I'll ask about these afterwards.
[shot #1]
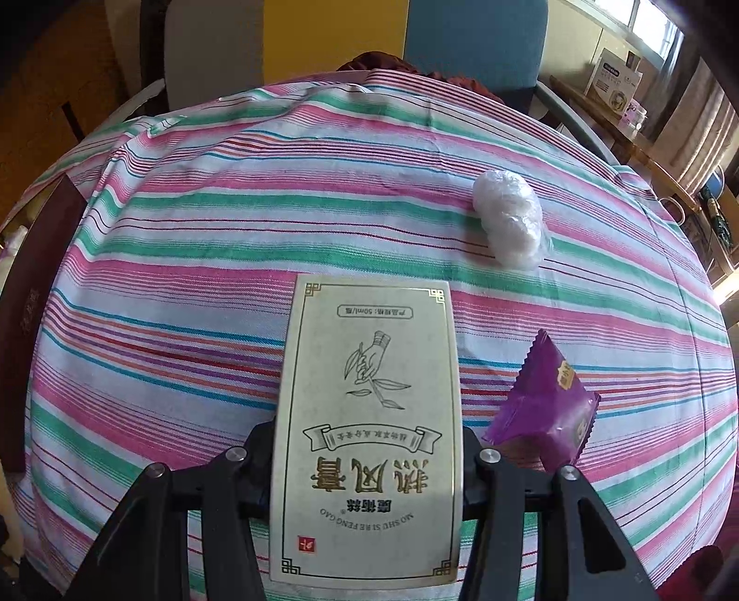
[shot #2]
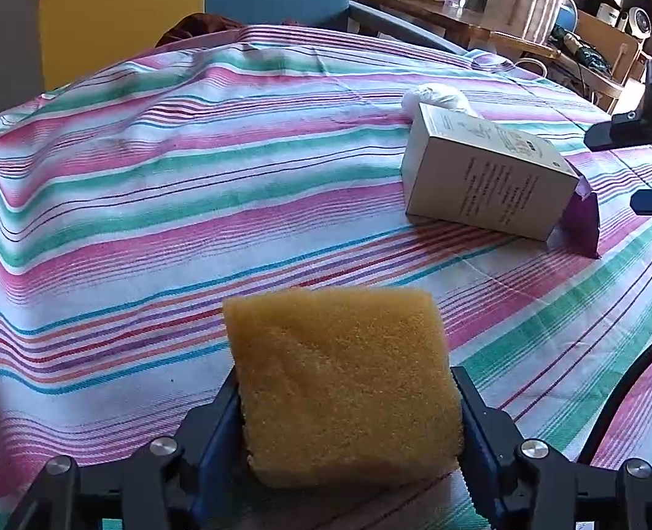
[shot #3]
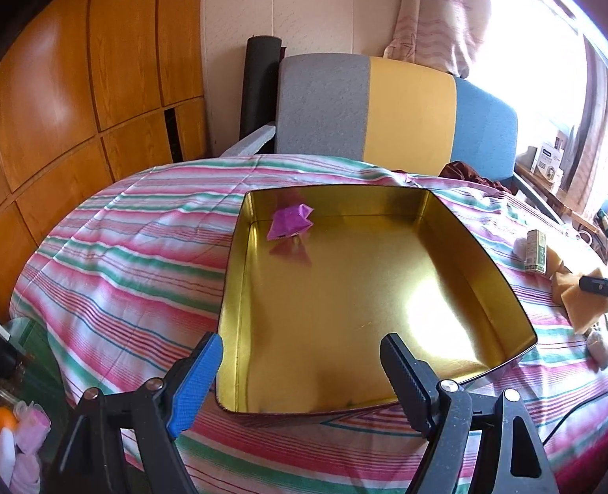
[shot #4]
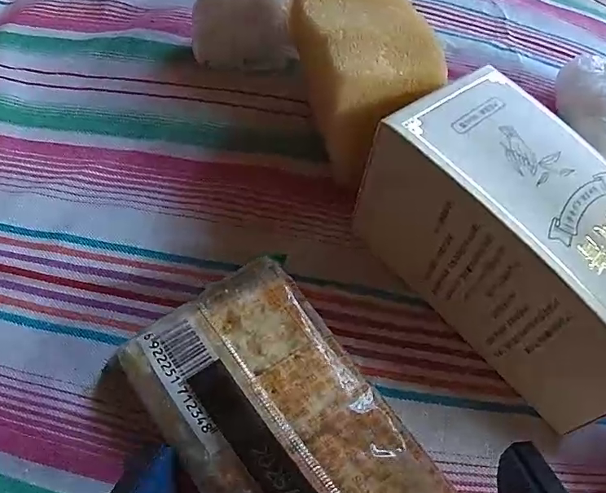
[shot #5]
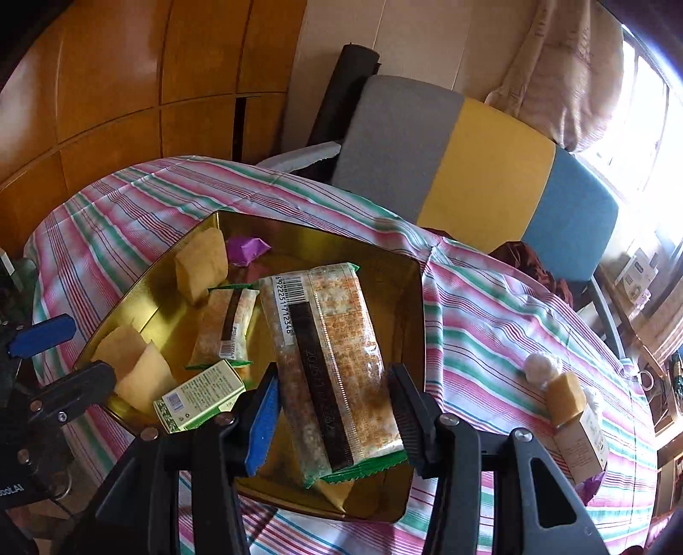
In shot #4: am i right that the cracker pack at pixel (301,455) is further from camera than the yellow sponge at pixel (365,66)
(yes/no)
No.
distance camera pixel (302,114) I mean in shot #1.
210 mm.
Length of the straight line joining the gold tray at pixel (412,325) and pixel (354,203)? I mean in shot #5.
299 mm.
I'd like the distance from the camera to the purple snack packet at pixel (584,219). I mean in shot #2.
201 mm.
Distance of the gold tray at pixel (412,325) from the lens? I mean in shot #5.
259 mm.
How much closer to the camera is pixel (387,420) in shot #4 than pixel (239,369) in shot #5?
112 mm.
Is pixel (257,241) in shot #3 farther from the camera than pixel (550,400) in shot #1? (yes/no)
Yes.
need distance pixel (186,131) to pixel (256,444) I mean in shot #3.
1259 mm.
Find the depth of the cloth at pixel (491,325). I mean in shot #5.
323 mm.
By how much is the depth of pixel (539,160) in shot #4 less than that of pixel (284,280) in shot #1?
24 mm.
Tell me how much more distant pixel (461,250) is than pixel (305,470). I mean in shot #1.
105 mm.
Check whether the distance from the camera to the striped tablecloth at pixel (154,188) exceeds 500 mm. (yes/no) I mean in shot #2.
No.
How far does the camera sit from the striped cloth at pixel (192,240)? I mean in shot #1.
154 mm.
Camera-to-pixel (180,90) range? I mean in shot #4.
190 mm.
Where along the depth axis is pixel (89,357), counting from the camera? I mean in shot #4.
134 mm.
